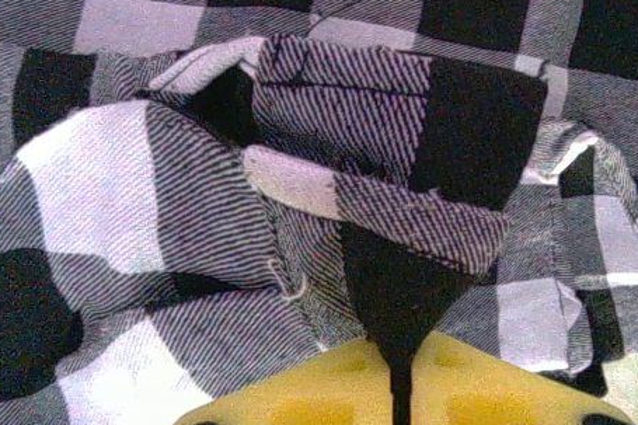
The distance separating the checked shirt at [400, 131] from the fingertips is 4.1 centimetres.
